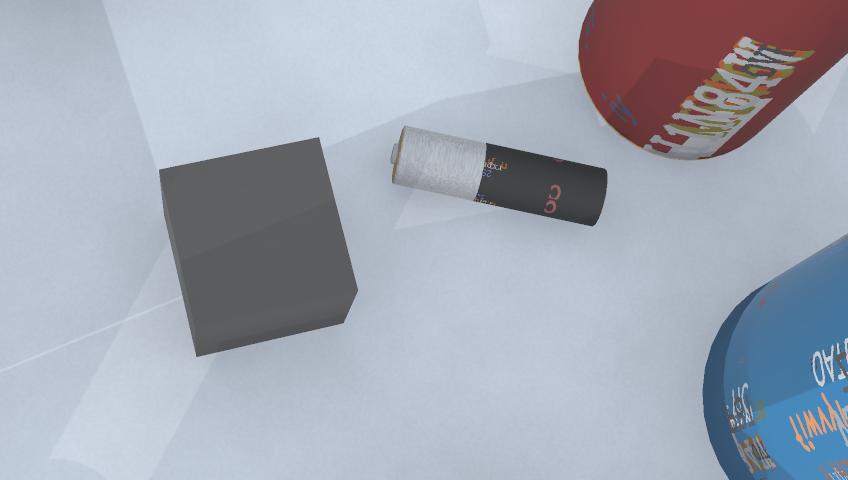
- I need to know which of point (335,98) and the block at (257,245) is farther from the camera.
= point (335,98)
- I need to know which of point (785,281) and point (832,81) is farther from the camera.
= point (832,81)
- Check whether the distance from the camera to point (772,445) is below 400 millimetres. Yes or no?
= Yes
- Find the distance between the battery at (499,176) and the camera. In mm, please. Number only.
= 336
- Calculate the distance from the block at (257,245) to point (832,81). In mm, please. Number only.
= 162
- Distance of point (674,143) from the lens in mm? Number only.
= 344
